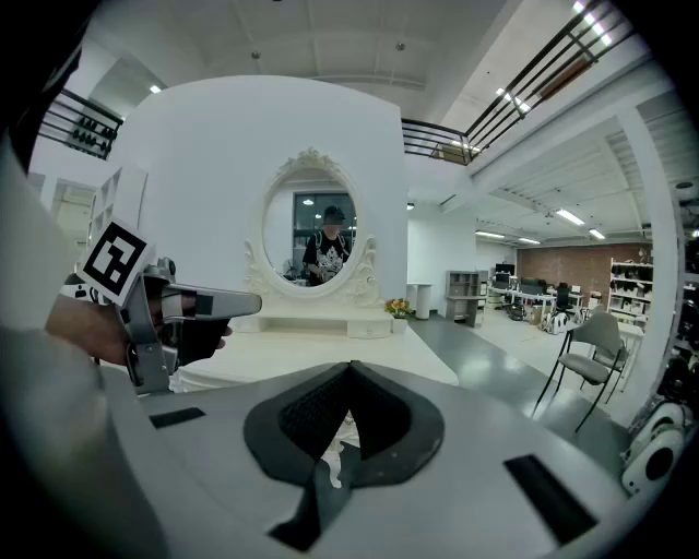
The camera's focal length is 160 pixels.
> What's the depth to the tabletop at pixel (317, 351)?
516 mm
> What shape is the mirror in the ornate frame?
The mirror is oval.
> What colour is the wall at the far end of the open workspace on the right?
Reddish brown
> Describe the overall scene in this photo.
A wide-angle view shows a dressing table with an ornate mirror against a pale wall, and a person is reflected in the glass. To the right is a large open workspace with desks, chairs and shelves, and railings run along an upper level. Gripper parts fill the foreground, and a hand holds another device with a square black-and-white marker on the left.
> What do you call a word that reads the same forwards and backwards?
Such a word is called a palindrome.
